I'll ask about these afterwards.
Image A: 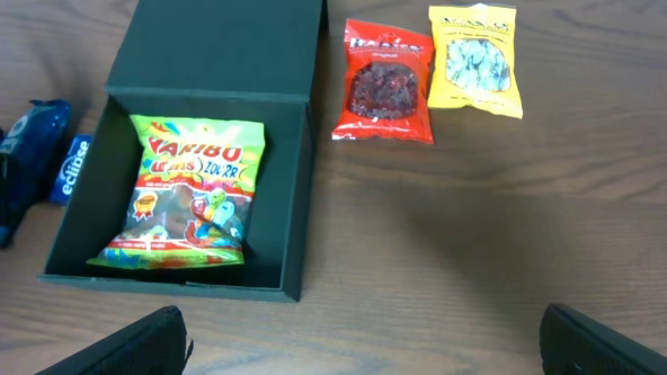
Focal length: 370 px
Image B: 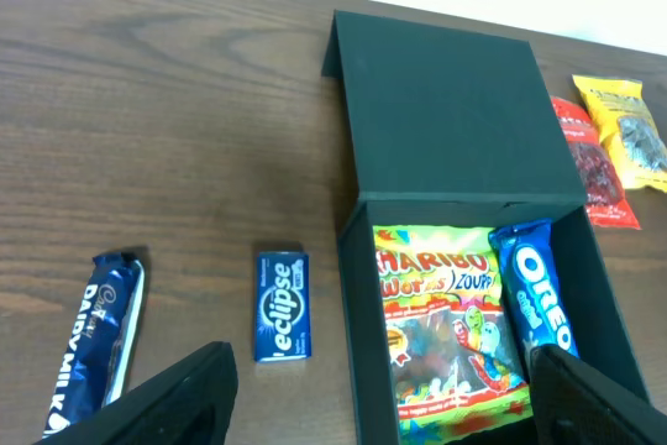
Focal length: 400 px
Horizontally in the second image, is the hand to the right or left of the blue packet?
left
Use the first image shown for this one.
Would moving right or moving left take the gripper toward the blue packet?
left
